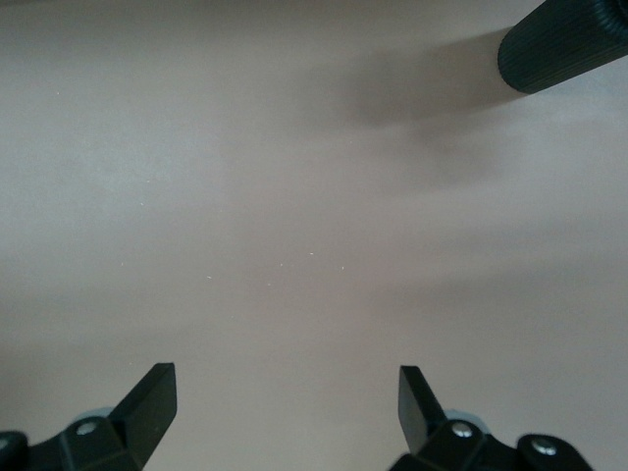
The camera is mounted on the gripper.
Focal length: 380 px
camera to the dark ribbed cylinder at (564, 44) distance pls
38.8 centimetres.
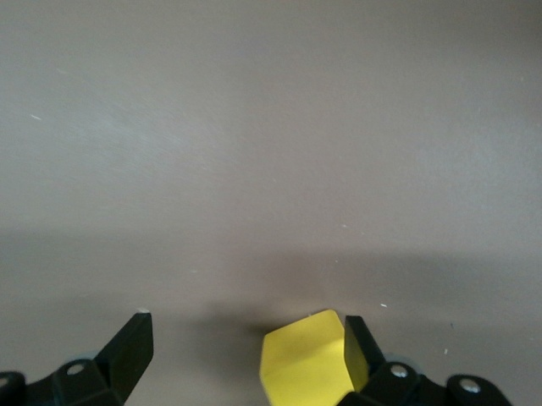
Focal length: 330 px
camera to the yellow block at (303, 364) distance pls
16.1 centimetres.
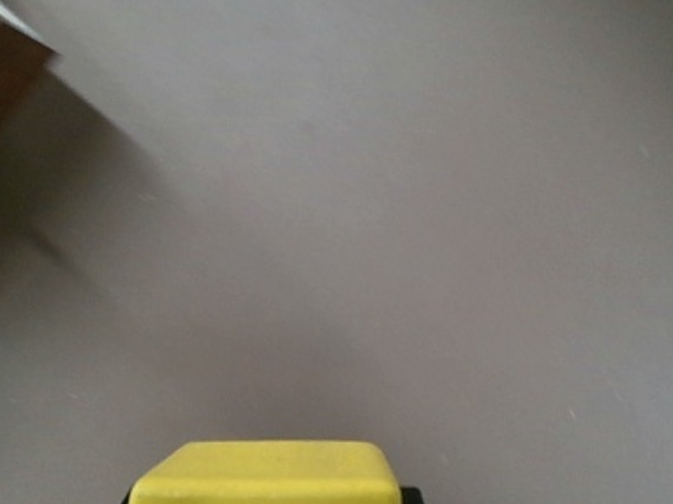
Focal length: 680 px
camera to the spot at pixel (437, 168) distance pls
46.9 centimetres.
